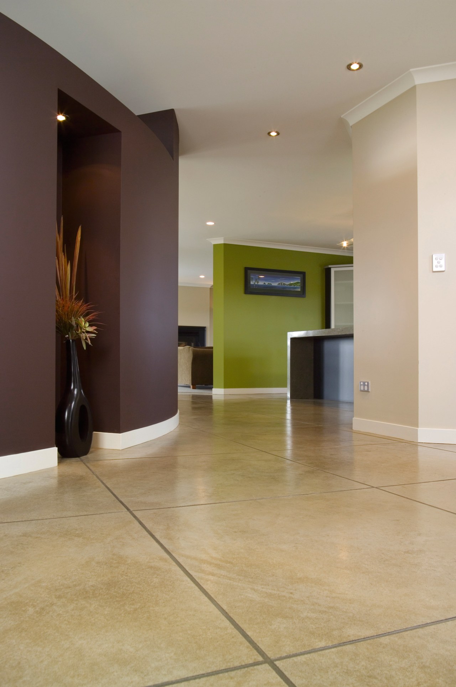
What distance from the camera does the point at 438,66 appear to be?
314 centimetres

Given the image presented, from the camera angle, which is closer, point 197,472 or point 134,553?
point 134,553

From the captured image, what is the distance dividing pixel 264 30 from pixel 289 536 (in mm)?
2716

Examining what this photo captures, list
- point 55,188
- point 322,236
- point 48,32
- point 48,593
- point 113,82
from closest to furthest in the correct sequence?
point 48,593 < point 55,188 < point 48,32 < point 113,82 < point 322,236

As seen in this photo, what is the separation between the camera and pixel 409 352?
3211mm

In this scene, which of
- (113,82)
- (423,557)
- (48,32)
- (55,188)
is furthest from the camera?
(113,82)

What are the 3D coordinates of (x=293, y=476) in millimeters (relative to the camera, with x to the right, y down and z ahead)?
(275, 559, 2115)

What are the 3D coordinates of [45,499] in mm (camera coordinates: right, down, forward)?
(-636, 542, 1745)

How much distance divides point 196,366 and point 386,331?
5211 millimetres

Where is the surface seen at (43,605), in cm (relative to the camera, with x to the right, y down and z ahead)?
(-35, 50, 96)

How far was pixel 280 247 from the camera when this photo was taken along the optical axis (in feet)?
27.5

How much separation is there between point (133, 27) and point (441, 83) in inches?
75.8

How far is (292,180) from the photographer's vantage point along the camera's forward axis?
17.8 feet

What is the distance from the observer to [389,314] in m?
3.40

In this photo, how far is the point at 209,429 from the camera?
3656 mm

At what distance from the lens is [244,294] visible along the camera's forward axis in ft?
26.2

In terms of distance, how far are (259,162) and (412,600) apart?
179 inches

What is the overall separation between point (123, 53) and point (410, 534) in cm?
305

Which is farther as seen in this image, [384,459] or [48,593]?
[384,459]

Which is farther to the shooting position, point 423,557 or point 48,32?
point 48,32

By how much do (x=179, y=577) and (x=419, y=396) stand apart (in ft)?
7.93

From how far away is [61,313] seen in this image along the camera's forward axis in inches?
100

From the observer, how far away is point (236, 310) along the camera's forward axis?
795 cm
